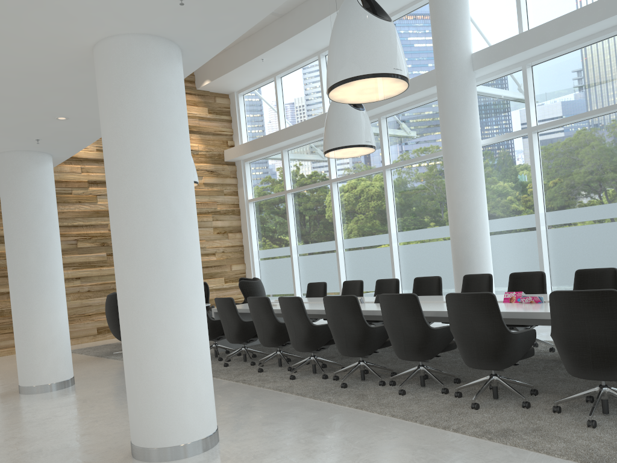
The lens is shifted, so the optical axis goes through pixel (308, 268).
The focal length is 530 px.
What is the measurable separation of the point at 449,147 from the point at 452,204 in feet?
3.17

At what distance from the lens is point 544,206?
880cm

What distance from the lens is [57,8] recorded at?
11.2 feet

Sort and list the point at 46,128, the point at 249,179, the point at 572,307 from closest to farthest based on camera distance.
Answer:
the point at 572,307 → the point at 46,128 → the point at 249,179

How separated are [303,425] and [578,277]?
3.82 meters

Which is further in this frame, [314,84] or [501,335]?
[314,84]

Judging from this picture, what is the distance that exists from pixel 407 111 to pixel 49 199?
696 centimetres

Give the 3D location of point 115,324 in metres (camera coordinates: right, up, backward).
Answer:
(-3.41, -0.99, -9.46)

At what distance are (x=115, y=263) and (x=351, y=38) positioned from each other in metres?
3.20

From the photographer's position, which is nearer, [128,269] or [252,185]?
[128,269]

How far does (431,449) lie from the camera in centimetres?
363

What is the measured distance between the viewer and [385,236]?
11463mm

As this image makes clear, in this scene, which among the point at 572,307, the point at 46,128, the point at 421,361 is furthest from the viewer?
the point at 46,128

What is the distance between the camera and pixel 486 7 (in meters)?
9.31

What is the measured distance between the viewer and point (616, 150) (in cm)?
788

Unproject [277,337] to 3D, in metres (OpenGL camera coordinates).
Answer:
(-0.39, -0.86, -6.70)

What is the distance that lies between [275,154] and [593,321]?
1105 cm

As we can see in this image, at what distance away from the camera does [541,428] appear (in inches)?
150

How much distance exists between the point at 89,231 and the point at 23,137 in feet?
20.8

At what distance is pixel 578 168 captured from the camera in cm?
833

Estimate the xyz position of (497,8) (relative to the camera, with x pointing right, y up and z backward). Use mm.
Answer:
(3247, 4459, -9155)

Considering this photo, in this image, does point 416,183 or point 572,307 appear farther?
point 416,183

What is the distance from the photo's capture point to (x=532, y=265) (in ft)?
29.6
